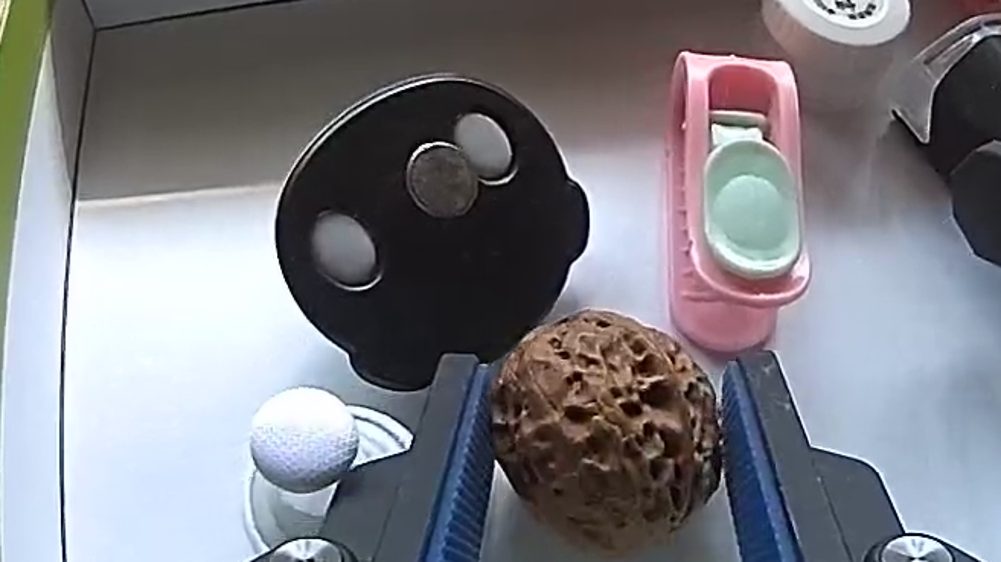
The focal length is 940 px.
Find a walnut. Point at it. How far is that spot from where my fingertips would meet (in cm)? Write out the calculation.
Where the fingertips would meet: at (601, 386), depth ≈ 13.1 cm
Walnut: at (607, 424), depth ≈ 10.3 cm
Ahead = object depth − fingertip depth = 10.3 − 13.1 = -2.8 cm
Right of the fingertips ≈ 0.1 cm
Down from the fingertips ≈ -0.3 cm
Total distance = √(ahead² + right² + down²) = √((-2.8)² + 0.1² + (-0.3)²) = 2.8 cm
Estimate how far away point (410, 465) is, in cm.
9.2
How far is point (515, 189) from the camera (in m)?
0.135
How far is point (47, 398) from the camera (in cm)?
11.8
